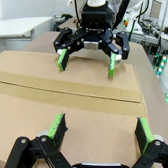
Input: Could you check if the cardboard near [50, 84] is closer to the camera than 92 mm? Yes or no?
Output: No
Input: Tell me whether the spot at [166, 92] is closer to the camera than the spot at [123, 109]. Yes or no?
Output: No
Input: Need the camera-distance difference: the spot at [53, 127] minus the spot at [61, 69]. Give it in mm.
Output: Around -133 mm, I think.
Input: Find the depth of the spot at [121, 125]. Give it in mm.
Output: Estimated at 155 mm.
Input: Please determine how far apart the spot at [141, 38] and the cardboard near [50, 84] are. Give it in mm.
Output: roughly 1523 mm
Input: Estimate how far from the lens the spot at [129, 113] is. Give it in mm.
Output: 170 mm or so.
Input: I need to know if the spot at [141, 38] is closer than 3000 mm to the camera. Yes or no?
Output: Yes
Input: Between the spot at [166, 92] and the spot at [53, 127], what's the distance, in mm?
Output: It's about 605 mm.
